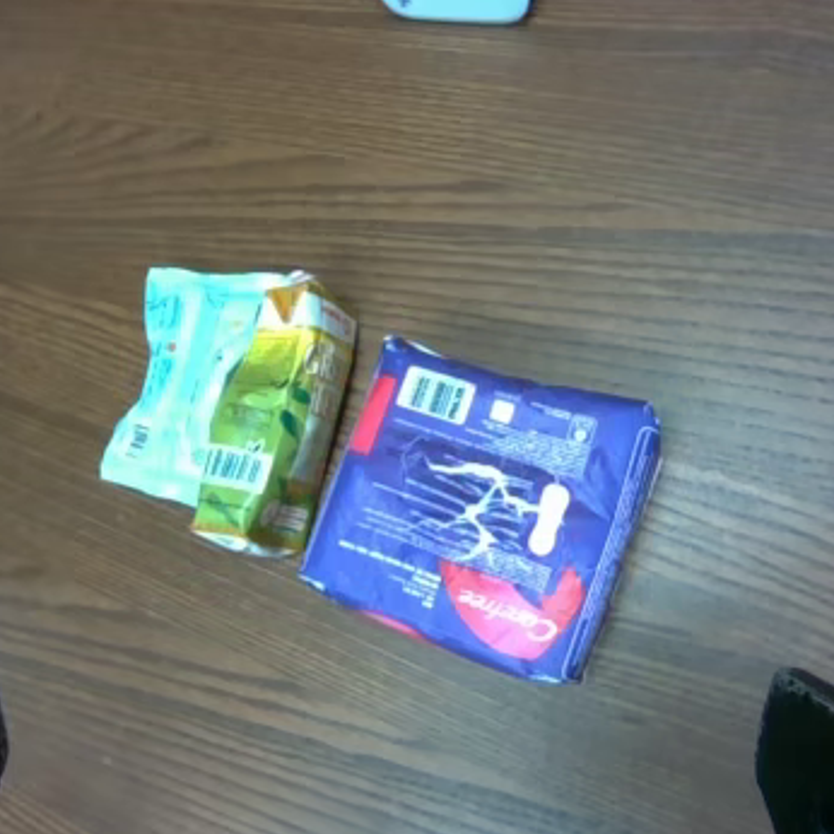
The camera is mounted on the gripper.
**Keeping the green packet at column 283, row 391 visible while masking the purple packet at column 497, row 466, from which side of the image should a card slide in: right or left?**
Right.

**Trimming the picture from its right side, which would disappear sooner: the green packet at column 283, row 391 or the purple packet at column 497, row 466?**
The purple packet.

